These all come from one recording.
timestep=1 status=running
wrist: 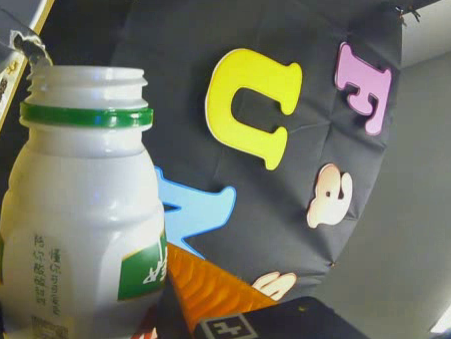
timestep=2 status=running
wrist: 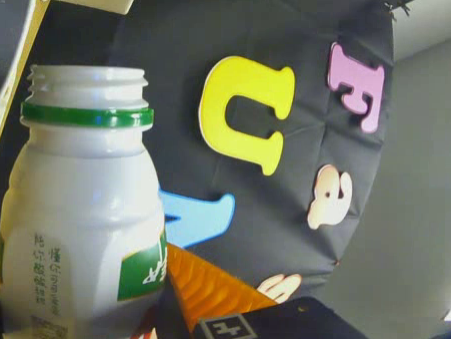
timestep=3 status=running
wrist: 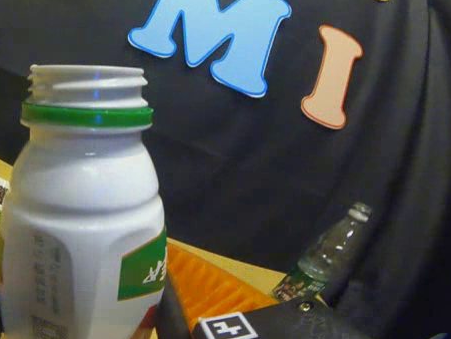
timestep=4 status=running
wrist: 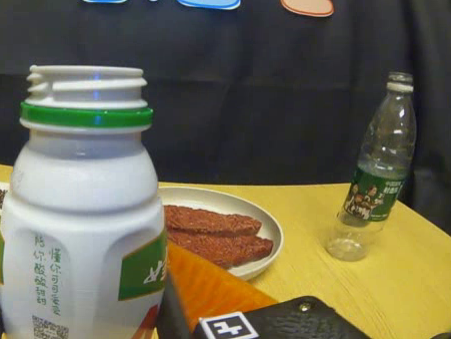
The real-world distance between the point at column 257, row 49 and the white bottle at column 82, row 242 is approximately sixty-seven centimetres.
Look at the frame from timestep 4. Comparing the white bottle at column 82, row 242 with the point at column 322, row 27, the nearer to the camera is the white bottle at column 82, row 242.
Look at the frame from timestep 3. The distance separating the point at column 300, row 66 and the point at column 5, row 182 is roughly seventy centimetres.
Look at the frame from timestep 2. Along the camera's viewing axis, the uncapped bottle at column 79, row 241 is eight centimetres out.
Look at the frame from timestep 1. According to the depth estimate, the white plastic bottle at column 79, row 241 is eight centimetres from the camera.
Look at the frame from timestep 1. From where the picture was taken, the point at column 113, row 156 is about eight centimetres away.
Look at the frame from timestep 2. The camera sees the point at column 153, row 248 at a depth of ten centimetres.
